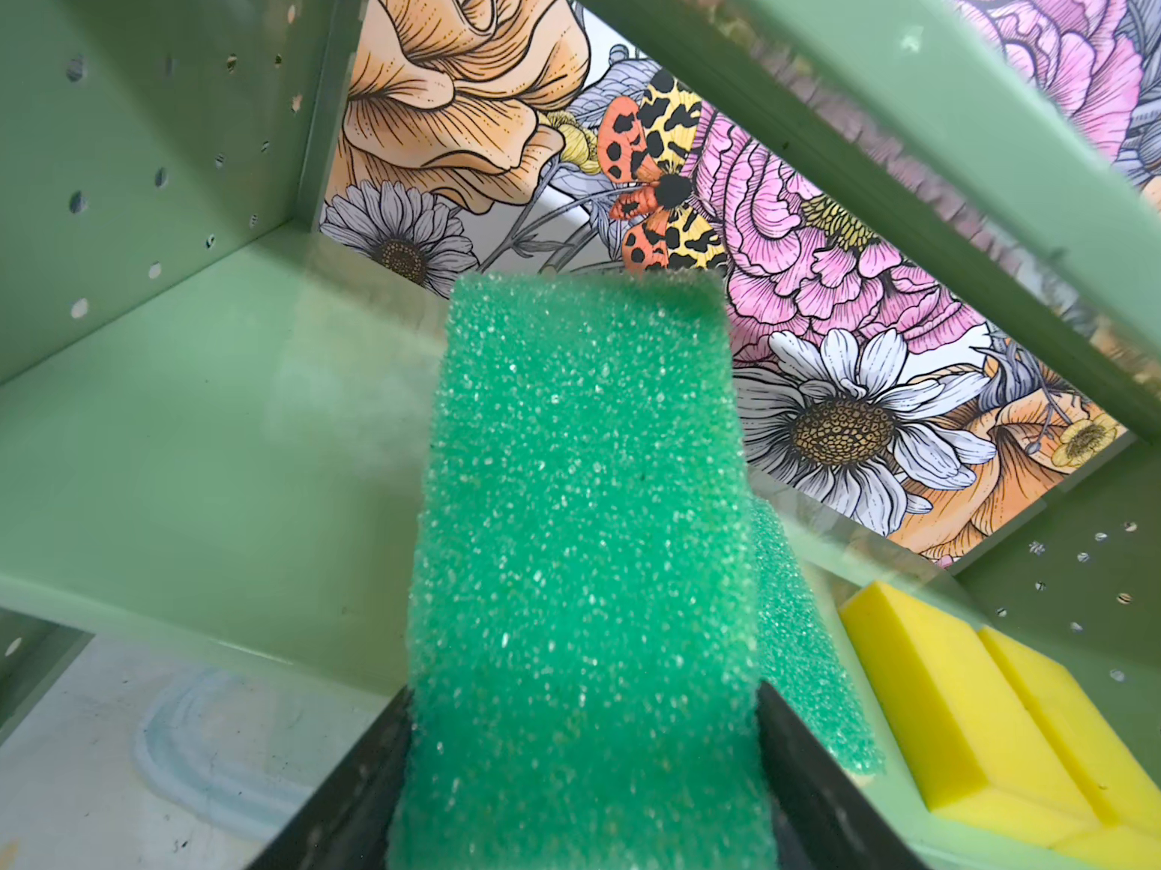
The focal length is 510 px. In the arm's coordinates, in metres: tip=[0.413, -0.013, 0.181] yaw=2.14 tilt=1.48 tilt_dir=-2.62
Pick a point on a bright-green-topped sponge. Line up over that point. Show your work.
Bright-green-topped sponge: at (580, 500)
Where the gripper would land: (583, 719)
Offset right in the picture: about -0.016 m
Offset up in the picture: about 0.022 m
Picture right, in the arm's axes = (cos(yaw), sin(yaw)) = (cos(2.14), sin(2.14)) = (-0.539, 0.842)
Picture up, in the arm's axes = (-sin(yaw), cos(yaw)) = (-0.842, -0.539)
Move = offset right * picture right + offset up * picture up = -0.016 * (-0.539, 0.842) + 0.022 * (-0.842, -0.539) = (-0.010, -0.025) m
Goal = tip + move = (0.413, -0.013) + (-0.010, -0.025) = (0.403, -0.038) m
Distance to move = sqrt((-0.010)^2 + (-0.025)^2) = 0.027 m
Already lined up (within 0.02 m)? 0.027 >= 0.02, so no
